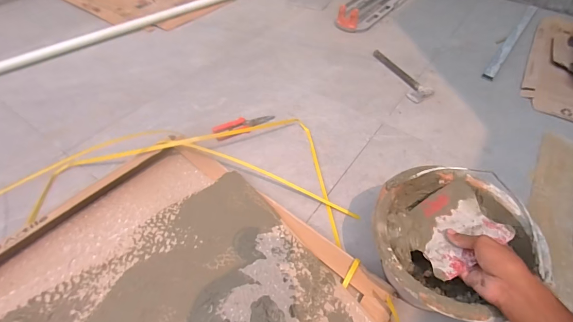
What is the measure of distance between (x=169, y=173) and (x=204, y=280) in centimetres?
27.0

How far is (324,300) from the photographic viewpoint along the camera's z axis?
0.522 m

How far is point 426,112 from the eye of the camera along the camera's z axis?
0.883 m

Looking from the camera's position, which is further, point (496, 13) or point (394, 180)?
point (496, 13)

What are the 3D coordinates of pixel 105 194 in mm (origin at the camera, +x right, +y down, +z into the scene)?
(-387, 72, 660)

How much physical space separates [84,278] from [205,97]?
21.81 inches

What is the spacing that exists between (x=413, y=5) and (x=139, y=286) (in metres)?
1.437

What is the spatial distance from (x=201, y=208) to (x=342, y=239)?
0.300 metres

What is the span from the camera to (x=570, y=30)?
1.130 m

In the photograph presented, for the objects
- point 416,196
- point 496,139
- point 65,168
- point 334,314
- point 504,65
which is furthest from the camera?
point 504,65

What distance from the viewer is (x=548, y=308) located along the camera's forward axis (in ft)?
1.142

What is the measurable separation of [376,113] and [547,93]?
53.2 centimetres

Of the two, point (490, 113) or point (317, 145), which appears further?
point (490, 113)

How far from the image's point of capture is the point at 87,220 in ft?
2.015

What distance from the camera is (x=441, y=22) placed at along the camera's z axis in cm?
123.7

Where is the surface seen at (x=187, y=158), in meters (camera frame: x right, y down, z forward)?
(-0.233, -0.007, 0.727)

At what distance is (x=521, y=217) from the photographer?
0.491 meters

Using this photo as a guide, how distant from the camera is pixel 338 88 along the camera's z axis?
0.950m

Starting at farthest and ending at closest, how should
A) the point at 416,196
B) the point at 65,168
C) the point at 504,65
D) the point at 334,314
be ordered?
the point at 504,65 > the point at 65,168 > the point at 416,196 > the point at 334,314

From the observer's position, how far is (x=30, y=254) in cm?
56.2

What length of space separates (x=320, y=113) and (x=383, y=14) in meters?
0.682

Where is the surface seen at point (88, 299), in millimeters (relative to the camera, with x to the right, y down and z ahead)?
(-336, 234, 522)

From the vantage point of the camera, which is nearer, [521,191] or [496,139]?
[521,191]
